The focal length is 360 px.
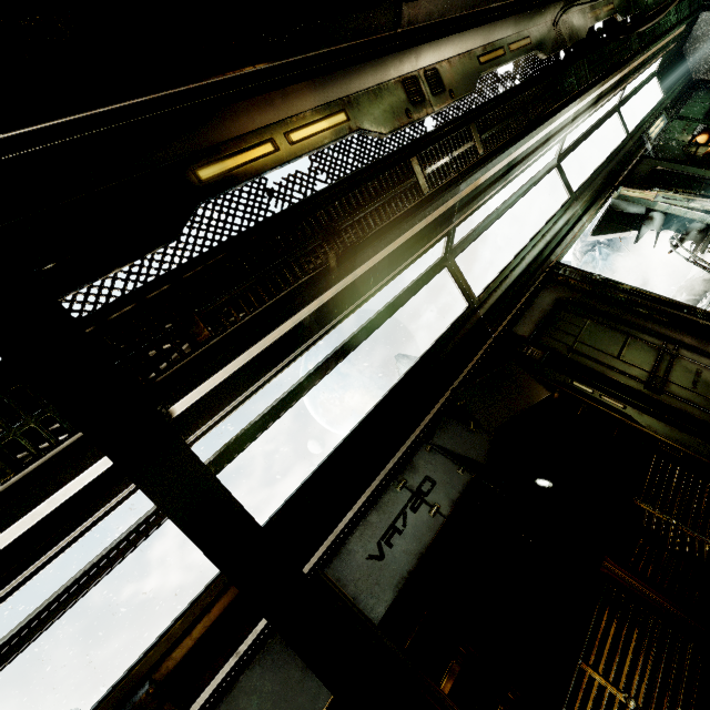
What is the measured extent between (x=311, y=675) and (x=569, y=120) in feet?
25.2

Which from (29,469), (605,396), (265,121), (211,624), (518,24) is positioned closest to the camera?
(29,469)

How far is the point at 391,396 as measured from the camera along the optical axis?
3.68 meters

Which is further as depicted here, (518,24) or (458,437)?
(518,24)

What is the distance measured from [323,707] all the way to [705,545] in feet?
11.3

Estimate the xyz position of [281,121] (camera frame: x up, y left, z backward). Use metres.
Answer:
(1.64, 0.52, -2.50)

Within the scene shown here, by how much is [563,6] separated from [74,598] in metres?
8.41

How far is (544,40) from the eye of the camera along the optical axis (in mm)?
4766

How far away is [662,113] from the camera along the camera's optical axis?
9.23 metres

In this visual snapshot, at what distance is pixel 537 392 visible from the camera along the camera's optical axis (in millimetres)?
4070

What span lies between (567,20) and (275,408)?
6.90 meters

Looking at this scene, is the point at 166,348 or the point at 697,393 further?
the point at 697,393

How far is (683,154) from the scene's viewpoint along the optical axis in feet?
26.6

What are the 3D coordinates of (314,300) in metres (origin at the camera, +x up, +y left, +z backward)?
(0.42, 0.31, -2.72)

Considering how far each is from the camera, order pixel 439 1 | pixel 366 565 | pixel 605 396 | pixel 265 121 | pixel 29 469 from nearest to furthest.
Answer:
pixel 29 469 → pixel 265 121 → pixel 366 565 → pixel 439 1 → pixel 605 396

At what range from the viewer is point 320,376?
3291 mm

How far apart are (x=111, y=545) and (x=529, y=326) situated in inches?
195

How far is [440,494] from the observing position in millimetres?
3408

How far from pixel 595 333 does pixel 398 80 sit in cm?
387

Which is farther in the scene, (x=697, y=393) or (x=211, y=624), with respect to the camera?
(x=697, y=393)

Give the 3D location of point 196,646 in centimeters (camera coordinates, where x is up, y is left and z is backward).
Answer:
(-207, 113, -253)

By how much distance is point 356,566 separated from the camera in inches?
120

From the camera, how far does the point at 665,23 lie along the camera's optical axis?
8.21 metres
